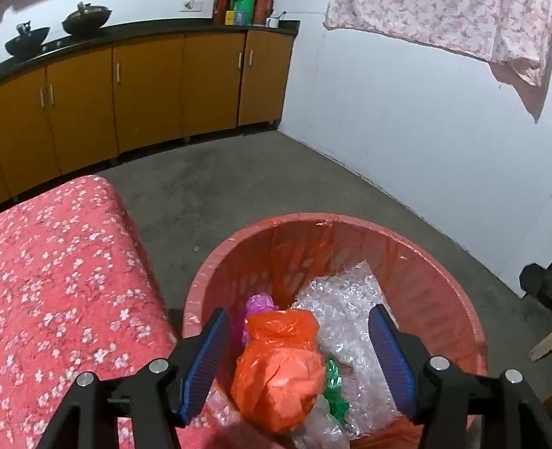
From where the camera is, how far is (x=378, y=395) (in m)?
0.195

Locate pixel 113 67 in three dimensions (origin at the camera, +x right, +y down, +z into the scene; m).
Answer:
(-0.861, -0.818, 1.041)

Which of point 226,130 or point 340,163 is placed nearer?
point 340,163

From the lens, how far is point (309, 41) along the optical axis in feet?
4.752

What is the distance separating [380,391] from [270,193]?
1.124m

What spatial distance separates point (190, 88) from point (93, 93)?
57.4cm

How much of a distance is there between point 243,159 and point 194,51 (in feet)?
2.391

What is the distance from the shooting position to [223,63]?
140.9 cm

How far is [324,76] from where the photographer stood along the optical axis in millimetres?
1462

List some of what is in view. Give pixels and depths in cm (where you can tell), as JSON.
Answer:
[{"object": "red flowered cloth", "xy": [36, 298]}, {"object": "pink scrap", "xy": [259, 305]}, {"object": "red bin", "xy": [441, 282], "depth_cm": 25.2}, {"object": "crumpled orange plastic bag", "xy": [278, 374], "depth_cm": 14.2}]

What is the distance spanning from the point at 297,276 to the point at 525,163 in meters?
1.097

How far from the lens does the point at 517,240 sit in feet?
2.723

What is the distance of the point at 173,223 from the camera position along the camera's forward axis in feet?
3.434

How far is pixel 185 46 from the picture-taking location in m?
1.212

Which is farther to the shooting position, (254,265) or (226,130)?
(226,130)

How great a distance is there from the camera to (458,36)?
0.760m

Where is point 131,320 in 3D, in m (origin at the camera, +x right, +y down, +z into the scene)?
(-0.114, 0.071, 0.179)

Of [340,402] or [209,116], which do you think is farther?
[209,116]
